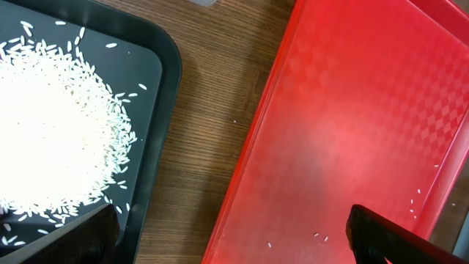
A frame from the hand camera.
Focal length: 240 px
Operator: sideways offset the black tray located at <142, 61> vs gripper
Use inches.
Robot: It comes to 2.6 in left.
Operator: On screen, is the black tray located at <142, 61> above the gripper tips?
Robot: Yes.
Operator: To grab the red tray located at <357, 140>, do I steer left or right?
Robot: The answer is right.
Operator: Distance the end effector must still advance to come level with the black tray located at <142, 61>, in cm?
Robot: Roughly 10.7 cm.
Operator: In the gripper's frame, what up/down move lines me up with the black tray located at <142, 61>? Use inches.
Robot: Shift 1.7 in up.
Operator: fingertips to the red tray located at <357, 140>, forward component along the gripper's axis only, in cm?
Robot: That'd be 15.4 cm.
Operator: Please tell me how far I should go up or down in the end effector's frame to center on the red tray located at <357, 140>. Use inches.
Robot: It's 1.8 in down.
